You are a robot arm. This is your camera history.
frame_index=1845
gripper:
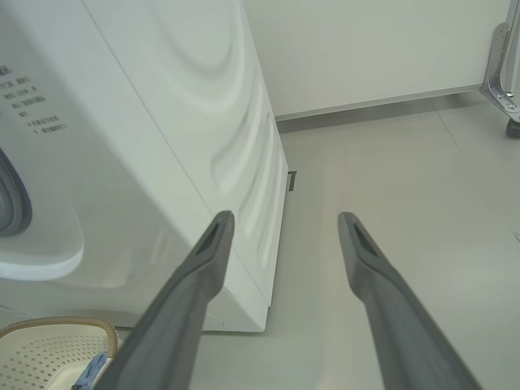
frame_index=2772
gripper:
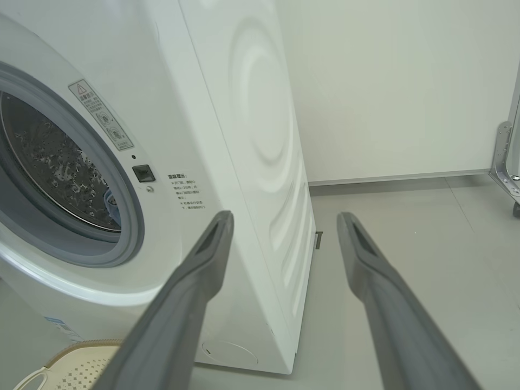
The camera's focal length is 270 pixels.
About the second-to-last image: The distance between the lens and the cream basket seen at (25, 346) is 45.0 cm.
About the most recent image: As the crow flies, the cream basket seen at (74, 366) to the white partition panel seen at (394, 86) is 98.2 cm.
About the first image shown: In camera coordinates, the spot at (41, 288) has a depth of 40.4 cm.
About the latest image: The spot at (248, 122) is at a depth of 36.3 cm.
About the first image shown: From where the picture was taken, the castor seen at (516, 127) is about 58.6 cm away.
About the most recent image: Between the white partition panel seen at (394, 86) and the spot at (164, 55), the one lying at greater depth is the white partition panel seen at (394, 86).
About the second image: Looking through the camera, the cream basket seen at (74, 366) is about 51.9 cm away.
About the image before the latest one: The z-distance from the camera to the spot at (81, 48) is 16.7 cm.
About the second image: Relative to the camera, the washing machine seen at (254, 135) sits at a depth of 37.9 cm.
